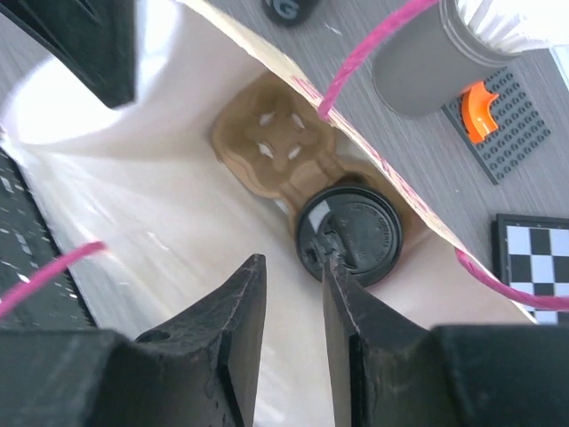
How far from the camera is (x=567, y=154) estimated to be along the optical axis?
1.783 feet

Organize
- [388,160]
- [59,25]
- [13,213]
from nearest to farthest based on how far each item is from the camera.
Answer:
[59,25] < [13,213] < [388,160]

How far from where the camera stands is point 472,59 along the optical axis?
350 millimetres

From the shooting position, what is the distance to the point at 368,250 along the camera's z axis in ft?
1.175

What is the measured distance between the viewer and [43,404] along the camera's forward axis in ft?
0.100

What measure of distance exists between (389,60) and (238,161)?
21.3 cm

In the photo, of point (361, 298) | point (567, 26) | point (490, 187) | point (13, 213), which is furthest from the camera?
point (490, 187)

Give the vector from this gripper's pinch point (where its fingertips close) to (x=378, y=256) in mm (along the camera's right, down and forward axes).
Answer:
(85, 21, 207)

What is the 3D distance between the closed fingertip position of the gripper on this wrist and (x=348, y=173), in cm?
25.5

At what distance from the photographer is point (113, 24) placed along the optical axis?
14.7 cm

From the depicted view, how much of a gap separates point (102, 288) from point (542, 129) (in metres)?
0.594

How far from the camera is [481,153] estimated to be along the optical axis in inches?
19.50

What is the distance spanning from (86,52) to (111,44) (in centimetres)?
1.1

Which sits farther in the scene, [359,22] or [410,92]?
[359,22]

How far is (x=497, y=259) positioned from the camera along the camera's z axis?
47.2 centimetres

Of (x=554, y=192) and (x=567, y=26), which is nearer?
(x=567, y=26)

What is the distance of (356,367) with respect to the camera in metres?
0.063

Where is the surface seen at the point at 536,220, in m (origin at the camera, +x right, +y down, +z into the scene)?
(0.332, 0.009, 0.488)

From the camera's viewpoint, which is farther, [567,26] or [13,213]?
[13,213]

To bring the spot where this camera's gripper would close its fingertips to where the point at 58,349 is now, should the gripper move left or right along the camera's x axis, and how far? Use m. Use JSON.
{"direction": "left", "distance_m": 0.023}

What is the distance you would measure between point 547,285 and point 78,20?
1.827ft

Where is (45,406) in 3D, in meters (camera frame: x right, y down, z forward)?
(-0.019, 0.015, 0.030)

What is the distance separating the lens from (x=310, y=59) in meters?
0.461

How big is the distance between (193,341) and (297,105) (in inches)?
14.06

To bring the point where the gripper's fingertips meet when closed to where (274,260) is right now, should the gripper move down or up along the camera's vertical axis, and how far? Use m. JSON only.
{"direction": "down", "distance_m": 0.030}

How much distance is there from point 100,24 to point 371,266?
28.7 cm

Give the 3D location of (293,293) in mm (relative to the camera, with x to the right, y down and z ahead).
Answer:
(11, 85, 410)
